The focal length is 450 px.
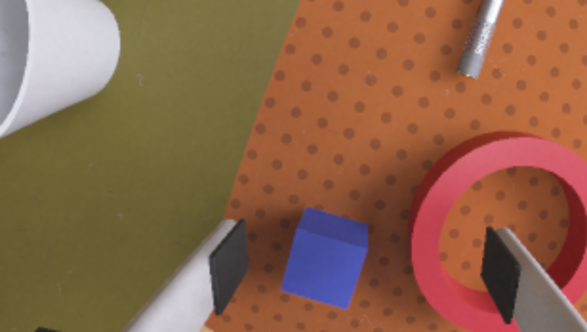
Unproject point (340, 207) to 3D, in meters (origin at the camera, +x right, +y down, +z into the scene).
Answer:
(0.023, 0.020, 0.221)

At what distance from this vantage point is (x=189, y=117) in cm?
22.5

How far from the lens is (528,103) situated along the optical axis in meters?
0.194

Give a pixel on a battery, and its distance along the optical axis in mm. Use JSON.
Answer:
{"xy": [481, 33], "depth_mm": 183}

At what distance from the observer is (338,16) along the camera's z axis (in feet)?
0.664

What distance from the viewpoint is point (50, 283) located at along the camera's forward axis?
0.873 ft

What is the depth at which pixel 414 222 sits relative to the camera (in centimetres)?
19.3

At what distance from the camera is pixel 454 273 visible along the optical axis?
218 mm

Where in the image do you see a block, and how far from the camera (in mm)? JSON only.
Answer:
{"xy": [326, 258], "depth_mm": 193}

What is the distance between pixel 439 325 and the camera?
225 millimetres

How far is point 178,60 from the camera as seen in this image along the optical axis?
8.67 inches
